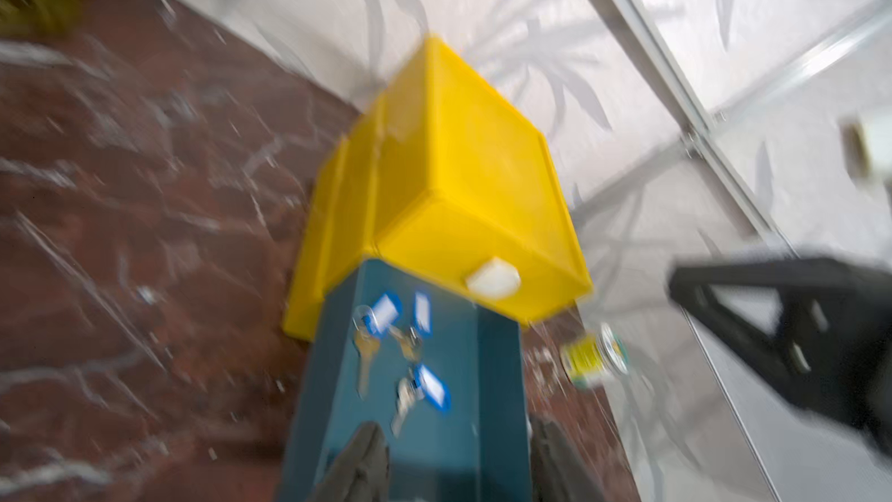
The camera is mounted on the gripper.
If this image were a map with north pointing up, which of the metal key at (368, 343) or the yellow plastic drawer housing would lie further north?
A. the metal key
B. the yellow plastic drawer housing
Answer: B.
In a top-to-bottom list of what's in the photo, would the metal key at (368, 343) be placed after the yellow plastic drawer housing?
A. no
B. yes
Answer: B.
